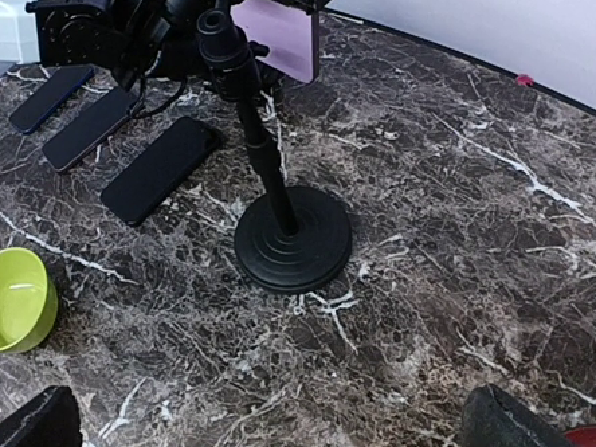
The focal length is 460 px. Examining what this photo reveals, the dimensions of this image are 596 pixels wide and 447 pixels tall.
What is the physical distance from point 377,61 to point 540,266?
0.327 meters

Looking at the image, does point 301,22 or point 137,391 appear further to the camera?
point 137,391

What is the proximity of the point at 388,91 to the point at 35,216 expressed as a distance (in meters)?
0.455

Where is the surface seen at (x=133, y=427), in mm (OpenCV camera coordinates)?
(-141, 182, 360)

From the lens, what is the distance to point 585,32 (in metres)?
0.438

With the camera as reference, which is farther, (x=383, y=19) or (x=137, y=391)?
(x=383, y=19)

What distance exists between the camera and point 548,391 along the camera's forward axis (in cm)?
33.7

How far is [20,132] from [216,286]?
0.405m

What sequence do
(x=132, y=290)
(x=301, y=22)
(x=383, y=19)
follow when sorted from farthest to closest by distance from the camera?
(x=383, y=19) → (x=132, y=290) → (x=301, y=22)

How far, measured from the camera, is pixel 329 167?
48.4cm

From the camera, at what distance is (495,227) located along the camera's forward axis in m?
0.424

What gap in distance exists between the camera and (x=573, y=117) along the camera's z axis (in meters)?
0.480

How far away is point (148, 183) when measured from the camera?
49.3cm

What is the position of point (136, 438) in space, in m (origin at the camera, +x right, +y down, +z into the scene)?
(-0.137, 0.190, 0.355)

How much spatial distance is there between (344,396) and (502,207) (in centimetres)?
24.0

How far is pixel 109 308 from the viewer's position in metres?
0.424

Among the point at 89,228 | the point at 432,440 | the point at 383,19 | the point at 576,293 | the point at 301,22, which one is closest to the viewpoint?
the point at 301,22

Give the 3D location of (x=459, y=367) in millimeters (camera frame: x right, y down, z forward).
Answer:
(137, 122, 361)

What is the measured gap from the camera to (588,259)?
39.1cm

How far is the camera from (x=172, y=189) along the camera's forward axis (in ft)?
1.601

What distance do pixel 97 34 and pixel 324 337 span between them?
313 mm

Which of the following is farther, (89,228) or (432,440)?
(89,228)

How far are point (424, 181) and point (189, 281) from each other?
0.254 metres
